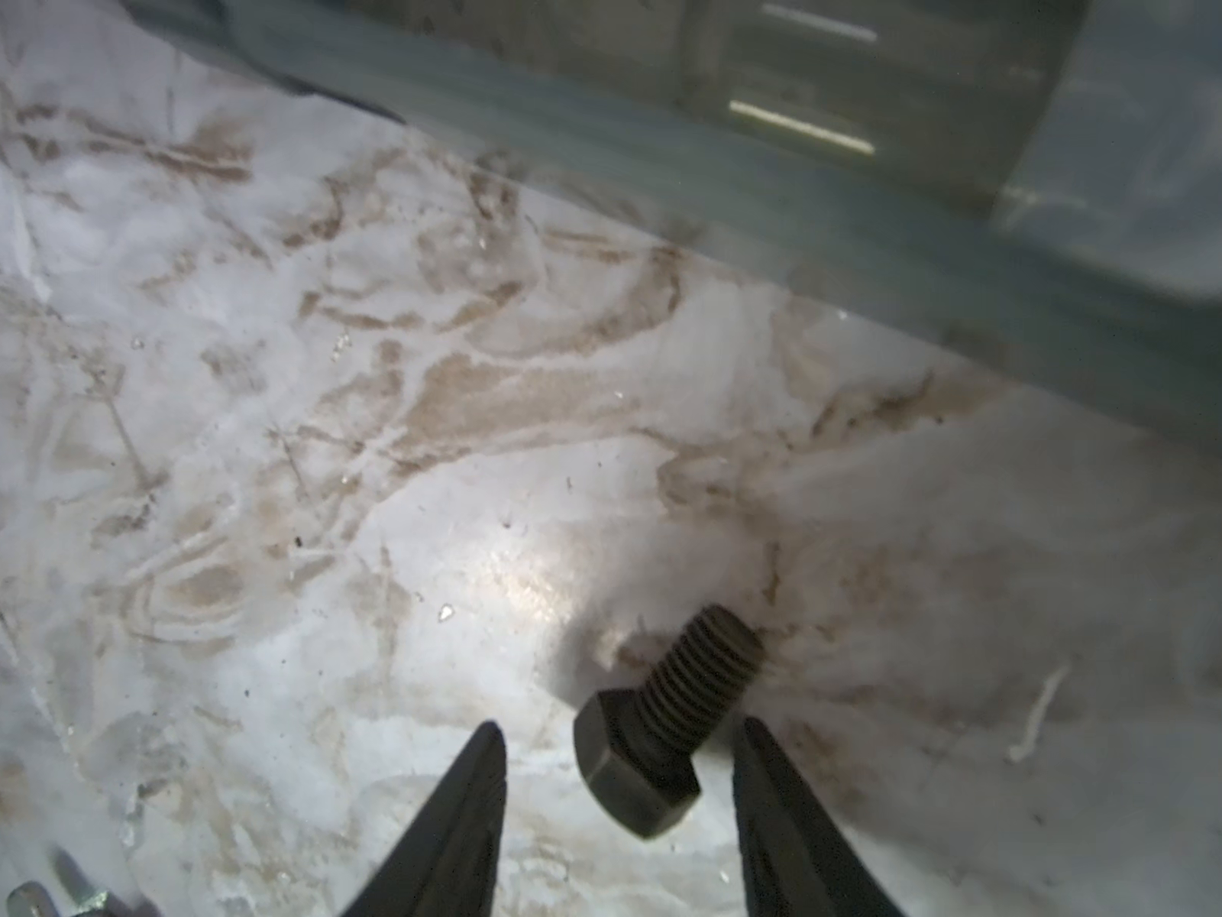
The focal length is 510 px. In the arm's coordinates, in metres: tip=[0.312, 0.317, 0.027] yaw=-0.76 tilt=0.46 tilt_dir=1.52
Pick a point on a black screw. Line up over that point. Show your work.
Black screw: pixel (660, 714)
Going straight down, the gripper lands at: (623, 748)
Gap right in the picture: about 0.008 m
Gap up in the picture: about 0.010 m
Picture right, in the arm's axes = (cos(yaw), sin(yaw)) = (cos(-0.76), sin(-0.76)) = (0.725, -0.689)
Picture up, in the arm's axes = (-sin(yaw), cos(yaw)) = (0.689, 0.725)
Move = gap right * picture right + gap up * picture up = 0.008 * (0.725, -0.689) + 0.010 * (0.689, 0.725) = (0.013, 0.002) m
Target = tip + move = (0.312, 0.317) + (0.013, 0.002) = (0.325, 0.319) m
Length of the move = sqrt(0.013^2 + 0.002^2) = 0.013 m
Lined up before moving (within 0.02 m)? 0.013 < 0.02, so yes
